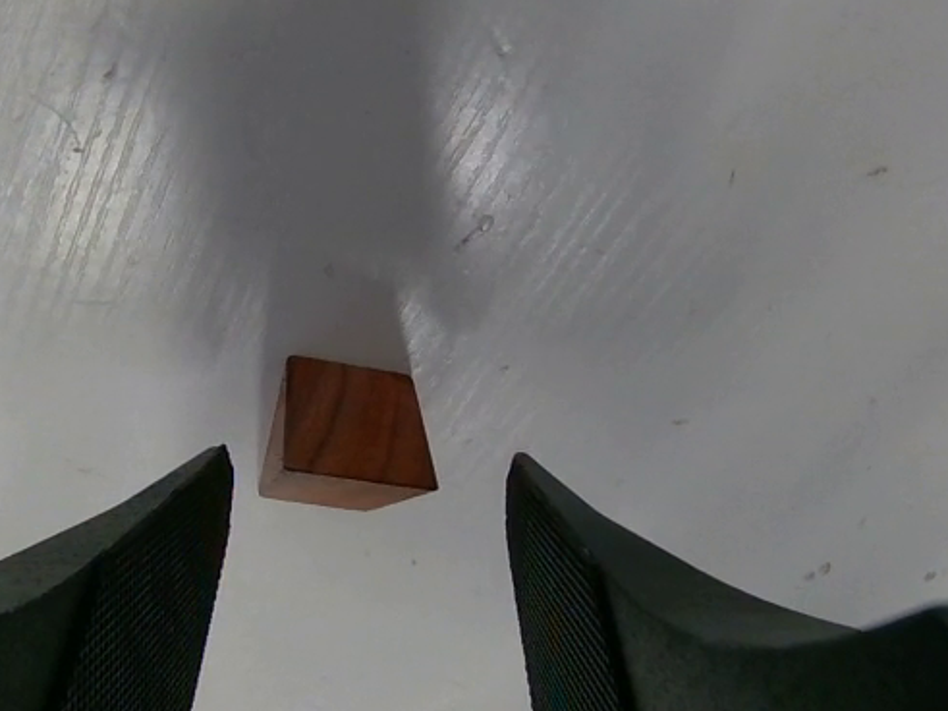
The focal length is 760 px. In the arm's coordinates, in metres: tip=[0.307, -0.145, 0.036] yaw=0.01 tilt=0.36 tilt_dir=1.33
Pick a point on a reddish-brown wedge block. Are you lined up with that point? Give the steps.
Reddish-brown wedge block: pixel (348, 439)
Where the gripper would land: (364, 465)
Offset right in the image ≈ -0.003 m
Offset up in the image ≈ 0.003 m
Image right, in the arm's axes = (cos(yaw), sin(yaw)) = (cos(0.01), sin(0.01)) = (1.000, 0.010)
Image up, in the arm's axes = (-sin(yaw), cos(yaw)) = (-0.010, 1.000)
Move = offset right · image right + offset up · image up = -0.003 · (1.000, 0.010) + 0.003 · (-0.010, 1.000) = (-0.003, 0.003) m
Target = tip + move = (0.307, -0.145) + (-0.003, 0.003) = (0.304, -0.142) m
Distance to move = √((-0.003)² + 0.003²) = 0.004 m
Lined up (within 0.02 m)? 0.004 < 0.02, so yes
